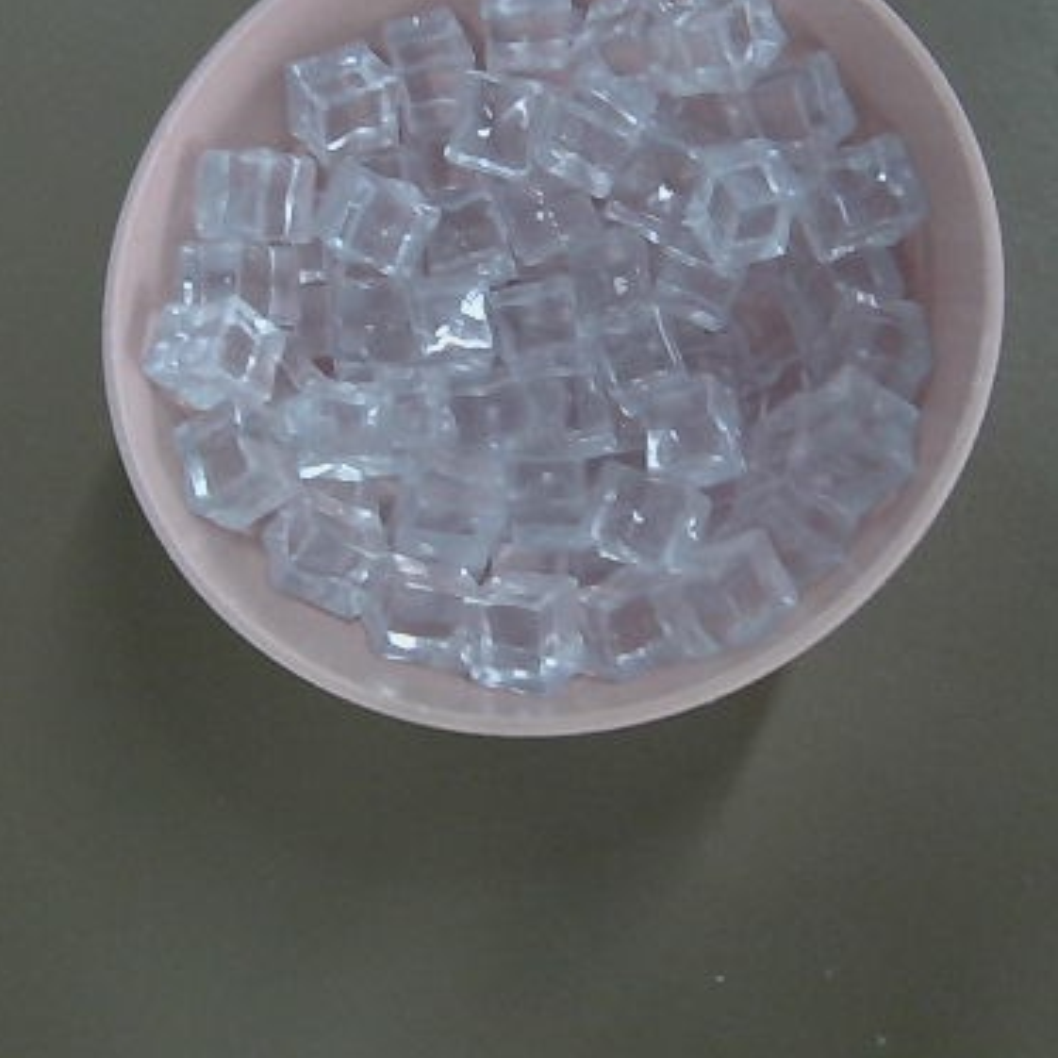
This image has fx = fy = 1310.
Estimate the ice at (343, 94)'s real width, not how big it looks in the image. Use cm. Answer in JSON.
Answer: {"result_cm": 3.0}
